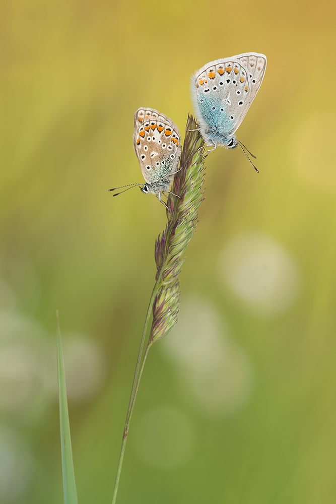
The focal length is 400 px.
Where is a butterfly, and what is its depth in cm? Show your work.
Position in the image: (225, 96)
Opposite edges: (207, 143), (244, 52)
Apparent size = √((244 − 207)² + (143 − 52)²) = 98 px
Physical size ≈ 1.8 cm
Depth = focal length × physical size / apparent size = 400 × 1.8 / 98 = 7.3 cm
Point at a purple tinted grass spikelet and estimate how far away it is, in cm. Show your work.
Position in the image: (177, 232)
Opposite edges: (157, 338), (193, 119)
Apparent size = √((193 − 157)² + (338 − 119)²) = 222 px
Physical size ≈ 3.5 cm
Depth = focal length × physical size / apparent size = 400 × 3.5 / 222 = 6.3 cm
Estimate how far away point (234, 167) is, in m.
0.103
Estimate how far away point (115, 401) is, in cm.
9.3
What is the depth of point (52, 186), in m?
0.099
